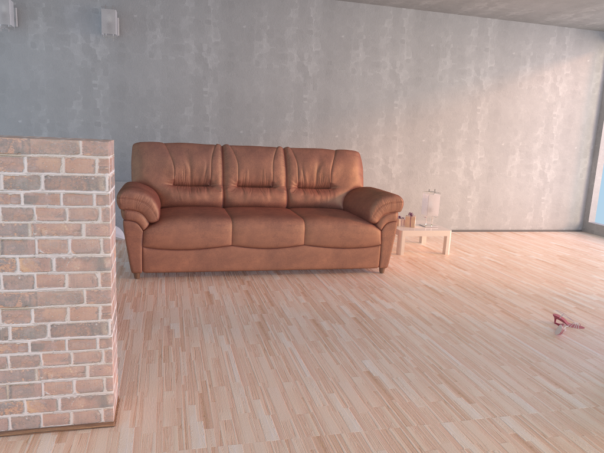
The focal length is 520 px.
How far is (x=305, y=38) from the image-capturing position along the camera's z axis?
17.9ft

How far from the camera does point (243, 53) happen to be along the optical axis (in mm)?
5339

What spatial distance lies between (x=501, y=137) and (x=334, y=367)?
468 centimetres

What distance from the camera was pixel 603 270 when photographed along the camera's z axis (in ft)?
15.7

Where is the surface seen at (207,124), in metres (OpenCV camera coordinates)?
(-0.97, -1.05, 5.38)

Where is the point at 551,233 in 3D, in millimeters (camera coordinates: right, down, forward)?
(3136, 85, 6566)

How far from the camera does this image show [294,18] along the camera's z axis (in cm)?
540

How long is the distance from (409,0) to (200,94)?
2330 mm

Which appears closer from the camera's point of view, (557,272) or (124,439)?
(124,439)

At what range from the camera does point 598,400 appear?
235cm

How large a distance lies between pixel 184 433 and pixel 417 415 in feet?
3.06

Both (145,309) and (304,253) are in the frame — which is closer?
(145,309)

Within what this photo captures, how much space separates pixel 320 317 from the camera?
3.22 metres

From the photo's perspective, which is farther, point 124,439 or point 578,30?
point 578,30

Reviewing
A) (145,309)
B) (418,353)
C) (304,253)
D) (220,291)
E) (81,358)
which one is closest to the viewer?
(81,358)

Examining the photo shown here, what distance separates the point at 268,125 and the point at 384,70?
56.6 inches

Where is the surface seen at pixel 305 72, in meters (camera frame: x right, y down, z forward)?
(0.04, -1.63, 5.54)

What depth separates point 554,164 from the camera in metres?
6.53

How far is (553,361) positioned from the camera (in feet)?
9.01

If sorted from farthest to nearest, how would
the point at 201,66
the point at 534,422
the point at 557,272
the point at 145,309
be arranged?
1. the point at 201,66
2. the point at 557,272
3. the point at 145,309
4. the point at 534,422

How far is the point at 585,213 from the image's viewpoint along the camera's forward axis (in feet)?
22.2

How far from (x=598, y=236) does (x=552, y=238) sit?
0.76 m

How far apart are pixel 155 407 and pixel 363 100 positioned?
4403 millimetres
